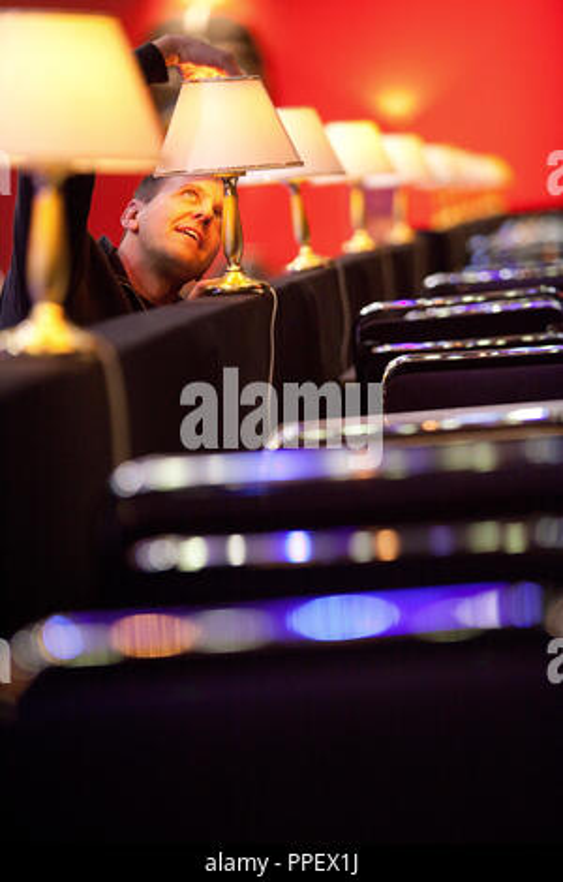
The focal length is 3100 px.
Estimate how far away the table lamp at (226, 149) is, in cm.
567.1
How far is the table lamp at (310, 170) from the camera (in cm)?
720.4
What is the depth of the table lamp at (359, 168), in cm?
895.5
